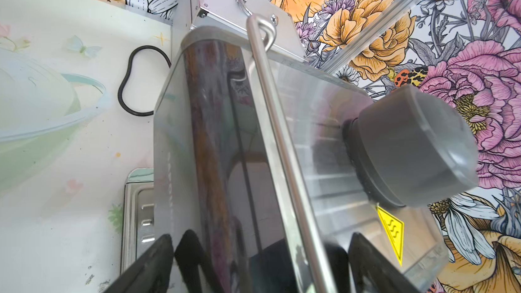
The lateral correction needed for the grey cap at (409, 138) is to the right.
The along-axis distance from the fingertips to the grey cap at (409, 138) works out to 0.047m.
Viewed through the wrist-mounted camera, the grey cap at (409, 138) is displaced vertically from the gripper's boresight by 0.027m up.
